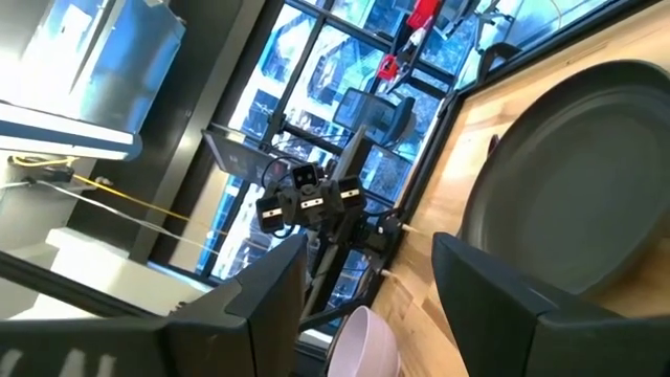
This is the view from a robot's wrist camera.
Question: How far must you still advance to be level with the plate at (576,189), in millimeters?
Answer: roughly 209 millimeters

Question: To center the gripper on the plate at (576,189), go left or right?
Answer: right

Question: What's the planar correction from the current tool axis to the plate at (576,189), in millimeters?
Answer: 214 millimeters to the right, then 57 millimeters down

